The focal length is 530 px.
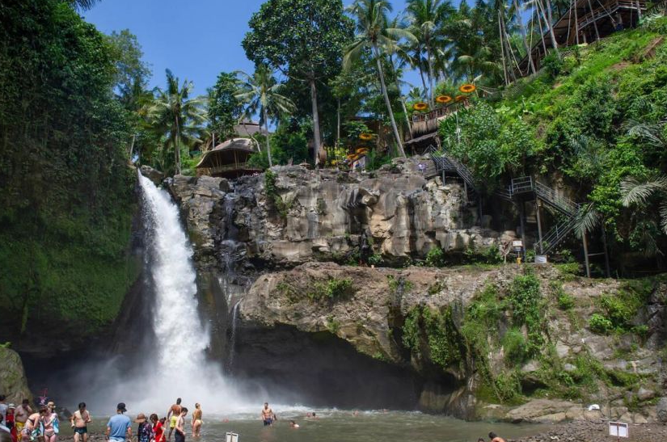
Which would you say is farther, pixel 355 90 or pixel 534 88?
pixel 355 90

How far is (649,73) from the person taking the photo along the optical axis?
91.2 ft

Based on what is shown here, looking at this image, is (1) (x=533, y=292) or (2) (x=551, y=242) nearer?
(1) (x=533, y=292)

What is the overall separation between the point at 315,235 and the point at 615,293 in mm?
15840

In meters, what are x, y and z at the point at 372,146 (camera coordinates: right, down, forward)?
(3.59, -6.92, 49.69)

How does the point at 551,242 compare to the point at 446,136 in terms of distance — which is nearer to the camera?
the point at 551,242

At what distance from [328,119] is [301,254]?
2323 cm

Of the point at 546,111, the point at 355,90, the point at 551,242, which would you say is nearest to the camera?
the point at 551,242

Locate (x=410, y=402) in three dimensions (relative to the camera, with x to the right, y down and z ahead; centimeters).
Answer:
(372, 883, 2617)

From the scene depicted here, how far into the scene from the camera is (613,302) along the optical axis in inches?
844

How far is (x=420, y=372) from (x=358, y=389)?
4.76 m

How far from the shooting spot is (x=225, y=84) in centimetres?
4860

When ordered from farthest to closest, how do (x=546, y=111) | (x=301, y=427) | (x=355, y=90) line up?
1. (x=355, y=90)
2. (x=546, y=111)
3. (x=301, y=427)

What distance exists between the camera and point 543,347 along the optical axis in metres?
21.1

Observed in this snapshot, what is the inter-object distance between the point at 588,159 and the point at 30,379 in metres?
30.3

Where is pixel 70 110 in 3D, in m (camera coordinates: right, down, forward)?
(-13.29, -5.60, 26.62)

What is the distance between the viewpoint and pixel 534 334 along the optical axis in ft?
69.0

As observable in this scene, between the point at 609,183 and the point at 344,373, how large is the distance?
51.7ft

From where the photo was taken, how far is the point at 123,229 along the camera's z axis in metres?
28.8

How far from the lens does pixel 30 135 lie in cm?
2495

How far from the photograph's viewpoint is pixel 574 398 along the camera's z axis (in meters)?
19.9

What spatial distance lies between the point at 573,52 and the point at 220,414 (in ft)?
111

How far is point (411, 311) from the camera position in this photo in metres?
24.3
